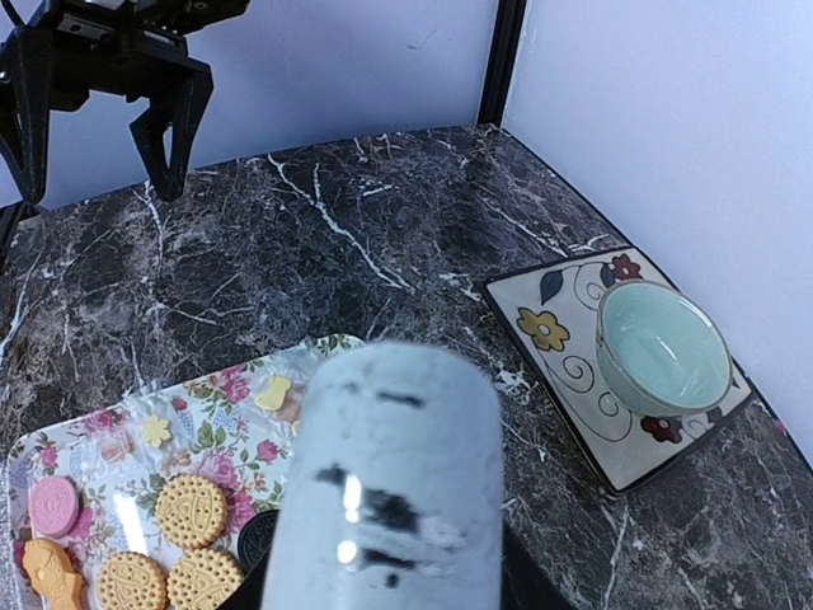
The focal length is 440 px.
> Which side of the round cookie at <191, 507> is its near side to the gripper, right or left, as the camera sees it?
Right.
> If the round cookie were pushed to the right in the image, would it end up nearer the photo's centre?
Yes.
> Which way should the floral tray at <230, 441> slide to get farther from the centre of the photo, right or left?
Left.
